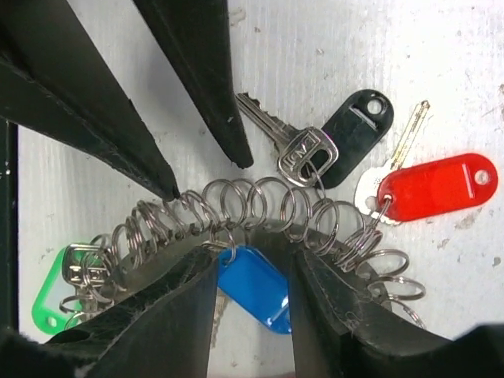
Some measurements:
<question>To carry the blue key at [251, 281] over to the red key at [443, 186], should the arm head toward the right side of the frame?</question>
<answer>Yes.</answer>
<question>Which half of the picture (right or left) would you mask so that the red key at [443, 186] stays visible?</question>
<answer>Left.</answer>
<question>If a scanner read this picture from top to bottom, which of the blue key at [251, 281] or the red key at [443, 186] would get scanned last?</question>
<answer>The blue key.</answer>
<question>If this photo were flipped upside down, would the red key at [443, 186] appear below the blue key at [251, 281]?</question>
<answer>Yes.</answer>
